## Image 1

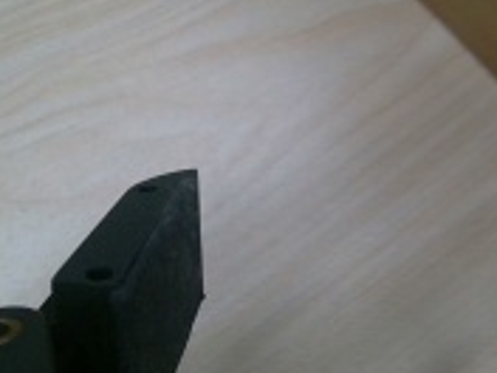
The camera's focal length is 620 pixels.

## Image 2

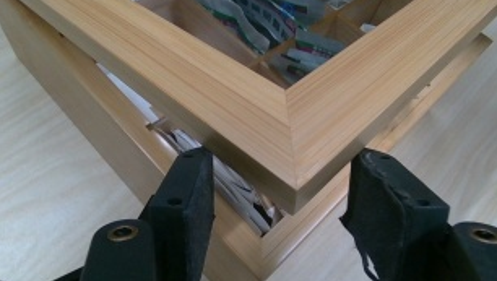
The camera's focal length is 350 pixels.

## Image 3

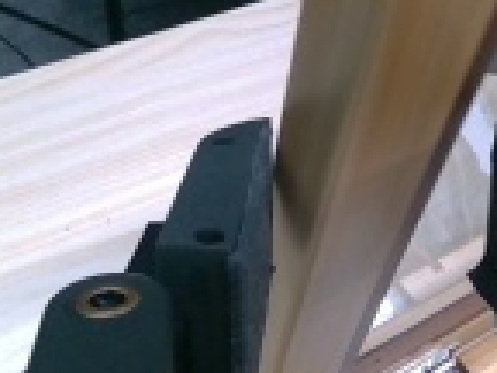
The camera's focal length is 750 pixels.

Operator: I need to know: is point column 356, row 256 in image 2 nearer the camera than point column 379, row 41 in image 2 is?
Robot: nope
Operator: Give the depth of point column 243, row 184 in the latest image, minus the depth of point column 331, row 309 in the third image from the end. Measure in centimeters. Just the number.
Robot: -3.6
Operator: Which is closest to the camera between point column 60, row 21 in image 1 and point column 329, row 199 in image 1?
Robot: point column 329, row 199 in image 1
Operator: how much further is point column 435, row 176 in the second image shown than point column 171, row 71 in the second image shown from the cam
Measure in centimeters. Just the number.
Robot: 15.2
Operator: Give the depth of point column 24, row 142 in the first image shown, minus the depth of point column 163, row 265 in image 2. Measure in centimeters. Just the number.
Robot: 6.9
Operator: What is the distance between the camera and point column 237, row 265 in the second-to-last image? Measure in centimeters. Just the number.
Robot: 13.8
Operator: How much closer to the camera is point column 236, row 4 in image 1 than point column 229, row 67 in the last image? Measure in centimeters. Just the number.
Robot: 22.7
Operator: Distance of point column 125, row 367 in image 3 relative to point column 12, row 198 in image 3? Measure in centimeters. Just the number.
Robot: 27.9
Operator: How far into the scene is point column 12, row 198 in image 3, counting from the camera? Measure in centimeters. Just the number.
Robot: 32.7
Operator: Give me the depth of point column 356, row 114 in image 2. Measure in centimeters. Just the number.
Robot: 9.7
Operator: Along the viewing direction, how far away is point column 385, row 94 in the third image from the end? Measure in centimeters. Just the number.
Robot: 14.6
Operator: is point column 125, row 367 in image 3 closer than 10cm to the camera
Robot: yep
